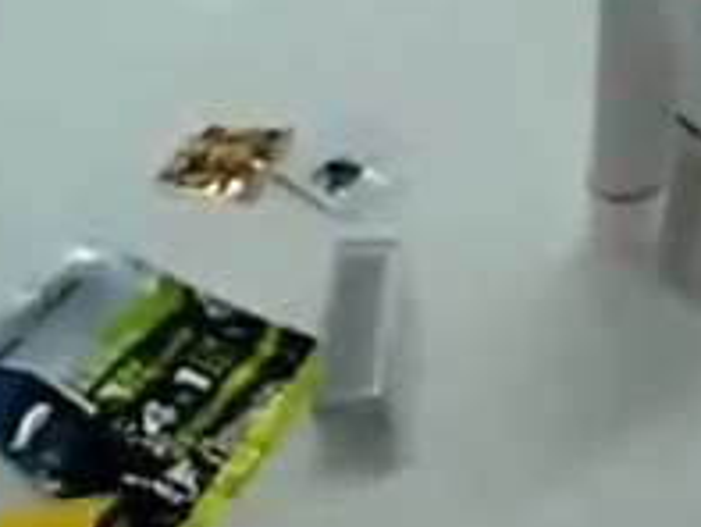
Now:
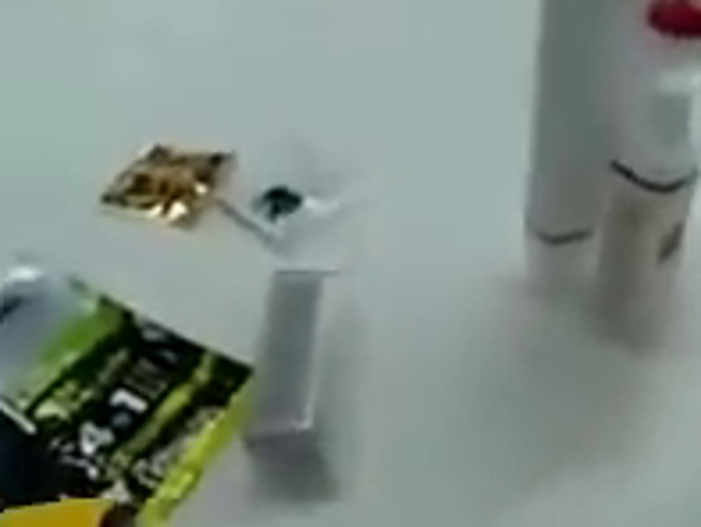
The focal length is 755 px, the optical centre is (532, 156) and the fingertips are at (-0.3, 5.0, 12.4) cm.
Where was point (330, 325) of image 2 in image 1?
[396, 293]
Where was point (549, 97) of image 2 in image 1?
[610, 57]
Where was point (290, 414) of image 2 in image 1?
[358, 383]
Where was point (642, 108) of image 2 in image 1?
out of view
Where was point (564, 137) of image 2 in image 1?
[625, 96]
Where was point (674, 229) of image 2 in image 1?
out of view
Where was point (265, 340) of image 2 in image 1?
[330, 311]
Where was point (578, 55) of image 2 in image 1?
[637, 12]
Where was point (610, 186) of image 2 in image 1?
[675, 143]
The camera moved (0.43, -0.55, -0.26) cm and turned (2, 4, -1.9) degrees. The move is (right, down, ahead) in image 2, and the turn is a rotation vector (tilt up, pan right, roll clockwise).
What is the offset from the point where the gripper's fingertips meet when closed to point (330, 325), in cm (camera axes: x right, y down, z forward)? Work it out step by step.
Match in image 1: (396, 293)
Lens distortion: small
Corrected for the turn = (396, 293) rotated by (-2, -4, 1.9) degrees = (335, 317)
Parallax in y = 317 - 325 = -8 px, too small to triangulate
Depth by eye ≈ 31.5 cm
Right of the camera ≈ -8.8 cm
Down from the camera ≈ 7.4 cm
Offset = (right, down, depth) - fingertips = (-8.8, 7.4, 31.5) - (-0.3, 5.0, 12.4) = (-8.5, 2.4, 19.1) cm
Between the fingers? no
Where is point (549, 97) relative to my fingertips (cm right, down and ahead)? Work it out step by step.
Match in image 1: (610, 57)
Lens distortion: small
Corrected for the turn = (610, 57) rotated by (-2, -4, 1.9) degrees = (560, 86)
Parallax in x = 560 - 549 = 11 px
Pixels from centre = 560 - 532 = 28 px
Depth = (focal length * move right - pixels from centre * move ahead) / parallax = (755 * 0.43 - 28 * (-0.26)) / 11 = (324.65 - (-7.28)) / 11 = 331.93 / 11 = 30.2 cm
Right of the camera = (x - centre x) * depth / focal length = (549 - 532) * 30.2 / 755 = 0.7 cm
Down from the camera = (y - centre y) * depth / focal length = (97 - 156) * 30.2 / 755 = -2.4 cm
Offset = (right, down, depth) - fingertips = (0.7, -2.4, 30.2) - (-0.3, 5.0, 12.4) = (1.0, -7.4, 17.8) cm
Between the fingers? no
